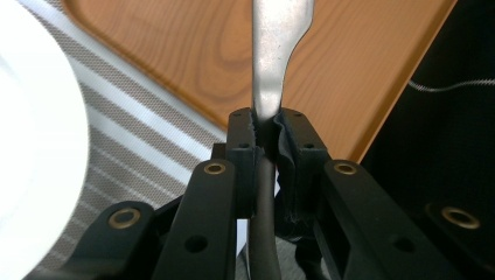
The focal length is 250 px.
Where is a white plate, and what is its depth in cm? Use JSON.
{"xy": [43, 120], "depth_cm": 15.7}
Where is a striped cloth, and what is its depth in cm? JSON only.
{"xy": [153, 138], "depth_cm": 19.5}
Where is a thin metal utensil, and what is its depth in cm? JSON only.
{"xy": [283, 16], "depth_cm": 9.0}
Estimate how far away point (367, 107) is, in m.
0.234
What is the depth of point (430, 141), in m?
0.256
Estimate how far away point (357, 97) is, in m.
0.232
